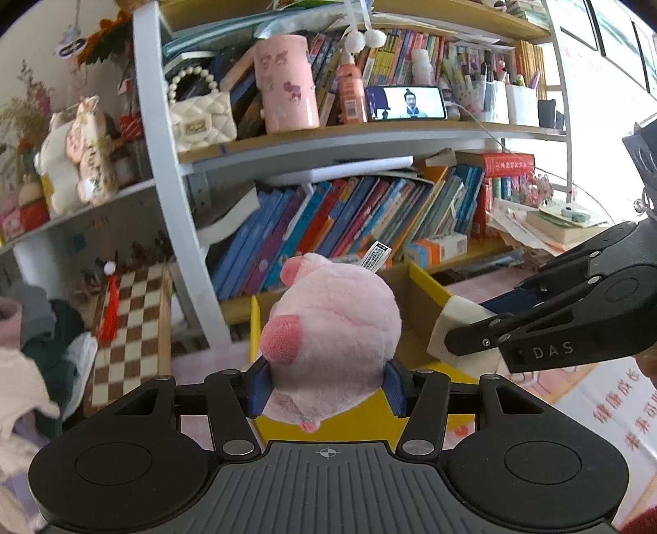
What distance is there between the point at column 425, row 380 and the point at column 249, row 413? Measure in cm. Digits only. 6.0
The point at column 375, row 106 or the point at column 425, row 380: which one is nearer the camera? point at column 425, row 380
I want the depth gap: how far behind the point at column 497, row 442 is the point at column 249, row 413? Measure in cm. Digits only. 3.8
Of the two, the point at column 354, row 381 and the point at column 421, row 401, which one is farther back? point at column 354, row 381
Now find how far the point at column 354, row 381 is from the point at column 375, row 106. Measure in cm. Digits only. 49.9
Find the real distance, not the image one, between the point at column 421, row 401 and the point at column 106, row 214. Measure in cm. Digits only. 83.2
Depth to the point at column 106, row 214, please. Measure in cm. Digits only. 61.9
